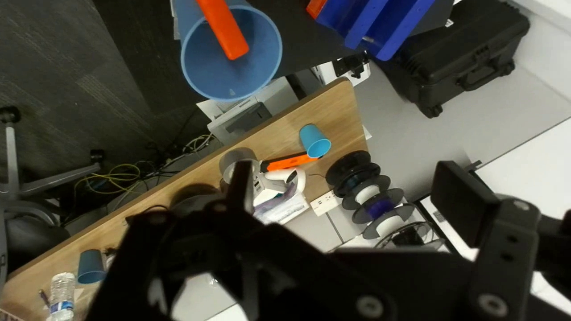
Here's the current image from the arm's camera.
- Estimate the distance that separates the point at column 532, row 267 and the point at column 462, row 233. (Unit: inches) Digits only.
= 2.0
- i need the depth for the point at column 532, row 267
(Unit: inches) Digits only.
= 3.3
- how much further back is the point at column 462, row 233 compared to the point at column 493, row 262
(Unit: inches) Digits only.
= 2.1
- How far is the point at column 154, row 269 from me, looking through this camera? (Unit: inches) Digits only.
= 3.3
